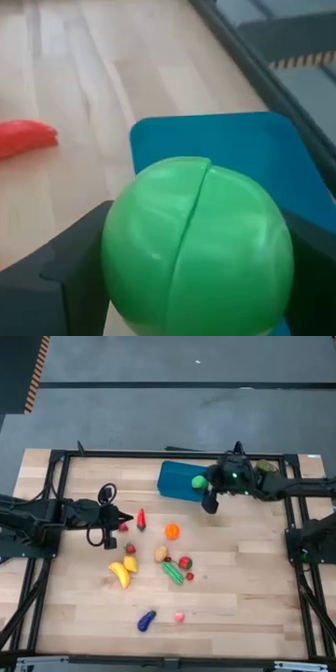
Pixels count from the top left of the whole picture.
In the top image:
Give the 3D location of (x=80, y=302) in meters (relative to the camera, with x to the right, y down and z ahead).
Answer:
(-0.021, 0.032, 0.077)

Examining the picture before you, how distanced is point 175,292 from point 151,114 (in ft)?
0.972

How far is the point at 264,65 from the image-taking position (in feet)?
1.307

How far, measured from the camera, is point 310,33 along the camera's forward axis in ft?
7.275

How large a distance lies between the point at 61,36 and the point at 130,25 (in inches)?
3.82

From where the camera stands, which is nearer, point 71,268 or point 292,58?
point 71,268

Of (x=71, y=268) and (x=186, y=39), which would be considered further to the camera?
(x=186, y=39)

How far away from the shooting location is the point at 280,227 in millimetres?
81

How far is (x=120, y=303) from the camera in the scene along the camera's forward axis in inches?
2.89

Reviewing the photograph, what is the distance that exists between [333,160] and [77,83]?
27.9cm

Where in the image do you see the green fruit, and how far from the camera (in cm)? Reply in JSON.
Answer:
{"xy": [198, 252], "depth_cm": 6.9}

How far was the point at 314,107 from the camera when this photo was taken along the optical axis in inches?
69.56

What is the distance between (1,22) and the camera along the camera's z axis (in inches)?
16.78

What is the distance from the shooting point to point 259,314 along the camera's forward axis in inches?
2.76

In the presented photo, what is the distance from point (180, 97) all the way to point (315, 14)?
2.495 m

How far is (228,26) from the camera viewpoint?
44.7cm

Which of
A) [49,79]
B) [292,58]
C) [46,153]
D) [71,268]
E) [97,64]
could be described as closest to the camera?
[71,268]

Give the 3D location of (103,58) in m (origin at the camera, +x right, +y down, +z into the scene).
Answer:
(-0.081, -0.136, 0.401)
